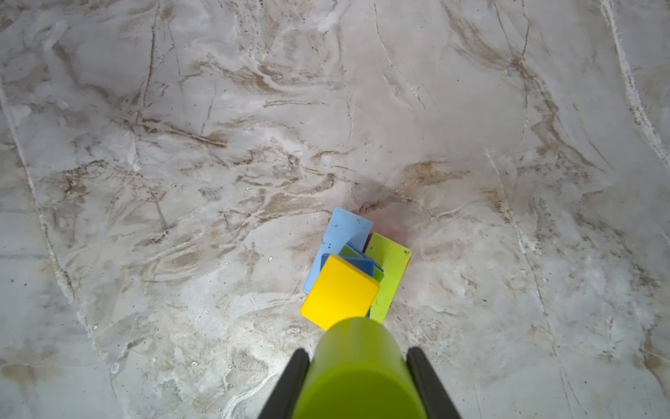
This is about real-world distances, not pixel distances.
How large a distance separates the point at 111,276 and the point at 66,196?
7.8 cm

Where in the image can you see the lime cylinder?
[358, 409]

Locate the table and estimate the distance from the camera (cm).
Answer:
(170, 115), 27.3 cm

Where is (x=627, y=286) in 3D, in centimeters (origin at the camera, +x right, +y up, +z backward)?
(24.4, -6.0, -23.1)

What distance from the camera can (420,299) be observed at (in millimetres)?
247

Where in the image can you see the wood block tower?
[356, 266]

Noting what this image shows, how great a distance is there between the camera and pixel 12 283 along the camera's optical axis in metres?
0.28

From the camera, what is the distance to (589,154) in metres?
0.24

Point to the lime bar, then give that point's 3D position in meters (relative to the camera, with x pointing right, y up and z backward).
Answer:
(389, 272), at (0.038, -0.041, -0.206)

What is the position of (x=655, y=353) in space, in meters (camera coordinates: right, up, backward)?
(0.263, -0.110, -0.227)

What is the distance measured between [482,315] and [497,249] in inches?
2.08

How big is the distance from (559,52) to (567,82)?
0.03 m

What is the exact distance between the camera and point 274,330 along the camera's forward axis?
10.13 inches

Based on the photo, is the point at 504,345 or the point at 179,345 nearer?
the point at 504,345

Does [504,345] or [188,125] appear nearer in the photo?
[504,345]

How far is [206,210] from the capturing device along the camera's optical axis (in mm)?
266

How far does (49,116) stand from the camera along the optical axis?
283 mm

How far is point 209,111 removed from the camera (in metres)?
0.27

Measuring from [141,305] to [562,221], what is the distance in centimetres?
36.1

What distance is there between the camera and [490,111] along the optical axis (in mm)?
246
